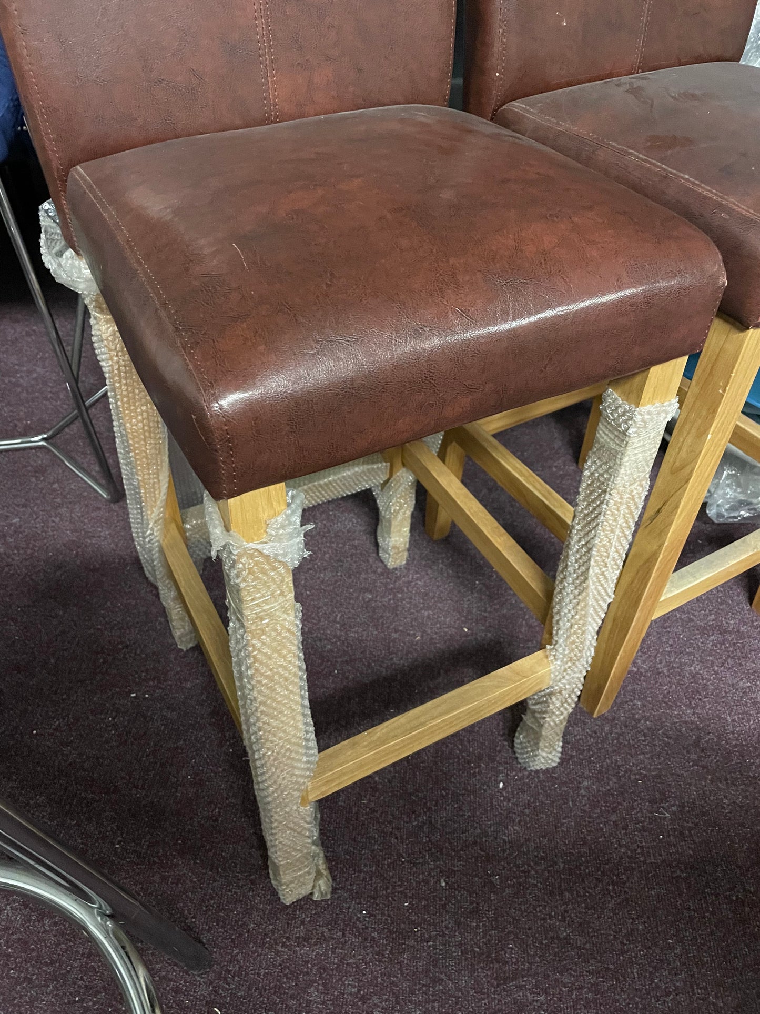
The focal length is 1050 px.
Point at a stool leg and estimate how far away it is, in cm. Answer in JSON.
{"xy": [273, 676], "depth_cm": 87.9}
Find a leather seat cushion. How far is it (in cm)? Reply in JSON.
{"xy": [377, 284], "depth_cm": 75.6}
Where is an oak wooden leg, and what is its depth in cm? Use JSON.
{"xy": [597, 548], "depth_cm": 99.6}
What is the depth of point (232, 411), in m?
0.703
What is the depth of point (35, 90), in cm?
87.5
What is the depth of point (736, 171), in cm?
91.8
